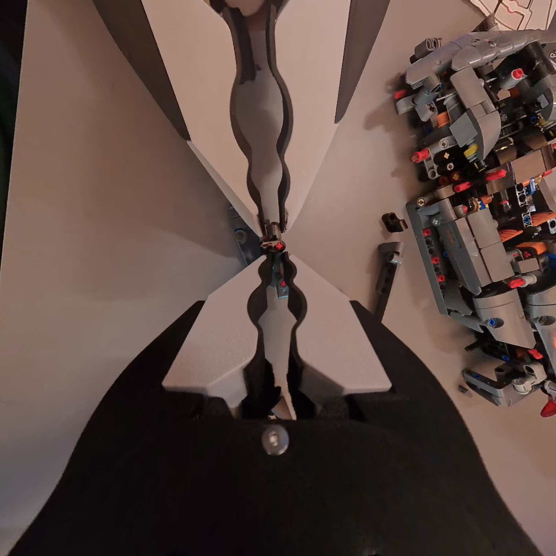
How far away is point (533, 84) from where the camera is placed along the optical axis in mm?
155

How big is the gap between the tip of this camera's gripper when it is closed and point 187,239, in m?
0.068

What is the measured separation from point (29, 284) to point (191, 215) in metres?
0.113

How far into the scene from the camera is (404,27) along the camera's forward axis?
178 millimetres

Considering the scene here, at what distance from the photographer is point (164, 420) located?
0.056m

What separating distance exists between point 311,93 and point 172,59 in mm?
50

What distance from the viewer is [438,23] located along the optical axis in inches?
7.17

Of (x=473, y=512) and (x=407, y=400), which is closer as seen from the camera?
(x=473, y=512)

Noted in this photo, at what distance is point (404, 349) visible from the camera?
0.075 m

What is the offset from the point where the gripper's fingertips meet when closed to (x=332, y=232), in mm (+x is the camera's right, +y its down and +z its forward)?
(42, -21, 31)

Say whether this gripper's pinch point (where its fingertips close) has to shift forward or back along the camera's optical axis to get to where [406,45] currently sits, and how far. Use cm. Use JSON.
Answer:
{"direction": "forward", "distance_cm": 2.7}

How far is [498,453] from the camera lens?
0.750 feet

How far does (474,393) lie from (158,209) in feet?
1.030

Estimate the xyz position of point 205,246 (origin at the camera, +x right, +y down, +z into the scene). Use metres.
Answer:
(-0.052, -0.023, 0.169)

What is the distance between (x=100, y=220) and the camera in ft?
0.513

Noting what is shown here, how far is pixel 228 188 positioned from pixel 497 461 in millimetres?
348

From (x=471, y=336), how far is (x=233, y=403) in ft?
0.775

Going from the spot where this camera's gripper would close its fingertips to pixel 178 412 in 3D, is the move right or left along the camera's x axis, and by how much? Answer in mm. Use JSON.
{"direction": "left", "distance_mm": 25}

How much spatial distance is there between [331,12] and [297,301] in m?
0.101

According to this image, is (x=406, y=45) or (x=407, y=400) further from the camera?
(x=406, y=45)

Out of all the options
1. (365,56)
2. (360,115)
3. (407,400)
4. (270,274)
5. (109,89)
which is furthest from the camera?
(360,115)

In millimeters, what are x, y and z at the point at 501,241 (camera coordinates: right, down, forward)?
(147, -24, 154)

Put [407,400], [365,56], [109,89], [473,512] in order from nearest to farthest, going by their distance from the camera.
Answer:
[473,512], [407,400], [365,56], [109,89]

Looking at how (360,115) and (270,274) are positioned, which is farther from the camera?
(360,115)

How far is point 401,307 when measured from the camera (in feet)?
0.652

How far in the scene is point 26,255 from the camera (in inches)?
5.93

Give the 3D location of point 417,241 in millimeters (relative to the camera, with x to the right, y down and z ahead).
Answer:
(117, -30, 195)
